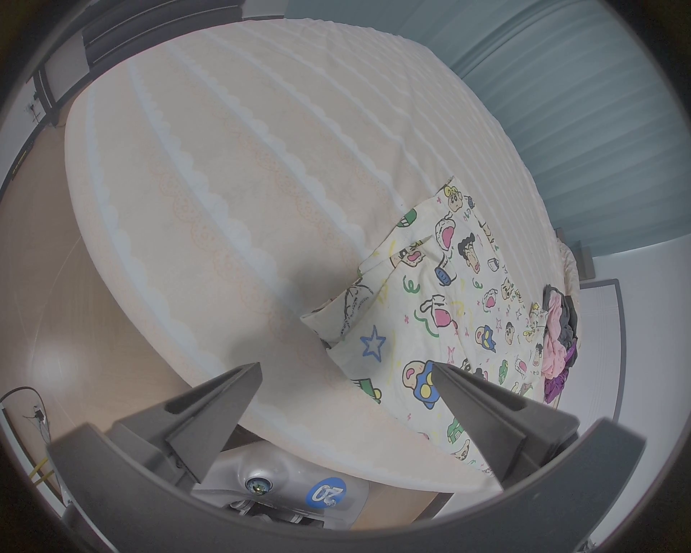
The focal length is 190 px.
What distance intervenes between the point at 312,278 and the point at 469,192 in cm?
31.2

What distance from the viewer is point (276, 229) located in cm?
13.6

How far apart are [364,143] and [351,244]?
130 millimetres

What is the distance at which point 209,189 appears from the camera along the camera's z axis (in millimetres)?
118

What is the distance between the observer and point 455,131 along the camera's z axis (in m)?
0.312

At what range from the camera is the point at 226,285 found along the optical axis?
116 mm

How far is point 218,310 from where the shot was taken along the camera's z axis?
0.112 metres

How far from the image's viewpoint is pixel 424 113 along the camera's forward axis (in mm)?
268

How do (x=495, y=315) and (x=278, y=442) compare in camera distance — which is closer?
(x=278, y=442)

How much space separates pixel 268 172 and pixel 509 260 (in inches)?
17.13

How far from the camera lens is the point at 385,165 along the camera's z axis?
0.194 m

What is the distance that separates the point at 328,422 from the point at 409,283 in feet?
0.455

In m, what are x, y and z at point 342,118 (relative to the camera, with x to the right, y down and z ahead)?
(-0.002, -0.188, 0.182)

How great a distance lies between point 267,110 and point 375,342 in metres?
0.245

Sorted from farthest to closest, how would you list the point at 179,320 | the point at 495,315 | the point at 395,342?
the point at 495,315, the point at 395,342, the point at 179,320

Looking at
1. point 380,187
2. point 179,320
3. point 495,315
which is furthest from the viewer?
point 495,315

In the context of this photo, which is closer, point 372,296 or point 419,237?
point 372,296

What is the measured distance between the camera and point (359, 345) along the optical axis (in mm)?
123

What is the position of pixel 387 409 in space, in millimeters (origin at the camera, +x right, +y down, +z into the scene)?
(37, 117, 140)

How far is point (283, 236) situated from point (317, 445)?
17.6 cm

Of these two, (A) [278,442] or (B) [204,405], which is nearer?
(B) [204,405]

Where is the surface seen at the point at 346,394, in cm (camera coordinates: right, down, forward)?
(0.2, 9.5, 13.5)

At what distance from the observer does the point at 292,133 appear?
15.4cm
